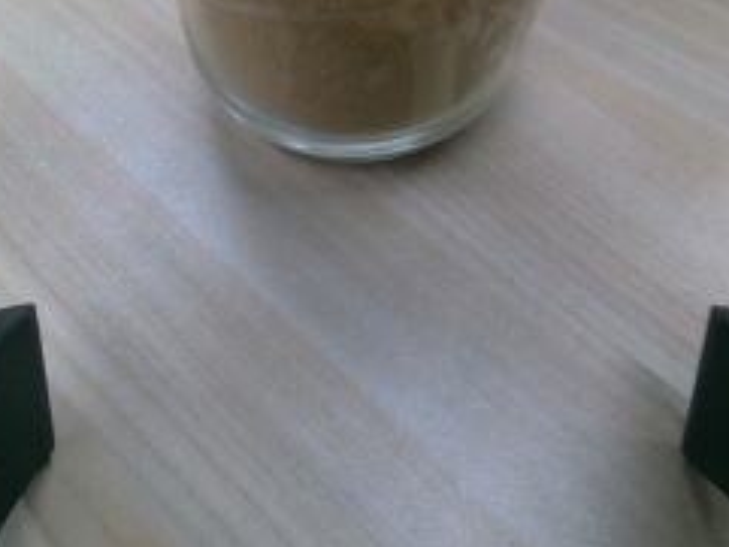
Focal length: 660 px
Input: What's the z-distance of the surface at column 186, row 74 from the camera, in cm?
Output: 9.8 cm
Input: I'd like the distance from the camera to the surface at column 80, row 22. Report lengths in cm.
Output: 10.1 cm
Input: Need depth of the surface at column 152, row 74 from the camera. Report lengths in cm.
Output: 9.7 cm
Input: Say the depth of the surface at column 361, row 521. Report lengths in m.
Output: 0.070 m
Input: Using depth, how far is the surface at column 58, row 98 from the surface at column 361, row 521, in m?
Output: 0.073 m
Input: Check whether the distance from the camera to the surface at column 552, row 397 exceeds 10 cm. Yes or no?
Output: No
